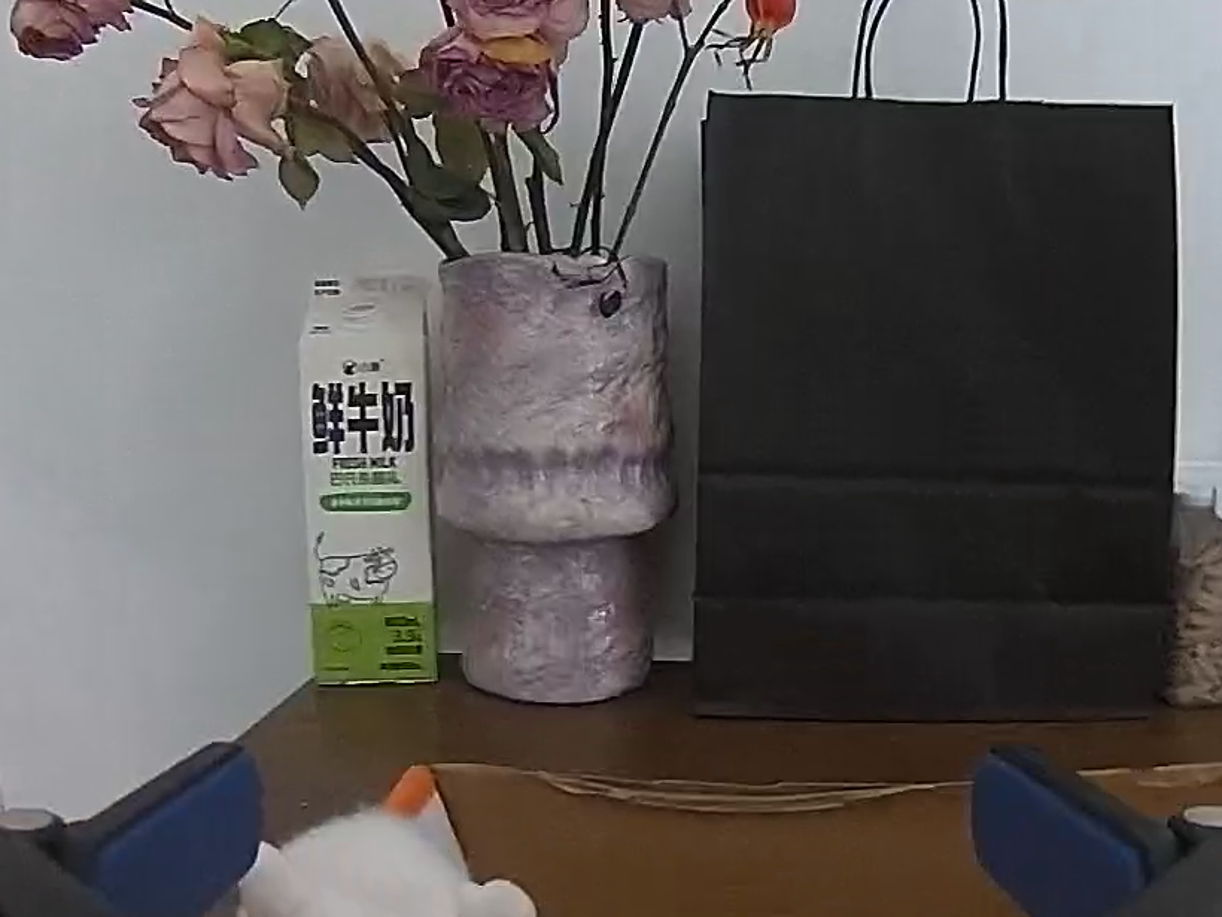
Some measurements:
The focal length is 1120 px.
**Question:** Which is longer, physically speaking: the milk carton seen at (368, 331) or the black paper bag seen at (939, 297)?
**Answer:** The black paper bag

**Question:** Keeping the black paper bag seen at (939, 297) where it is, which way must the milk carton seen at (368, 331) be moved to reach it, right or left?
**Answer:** Right

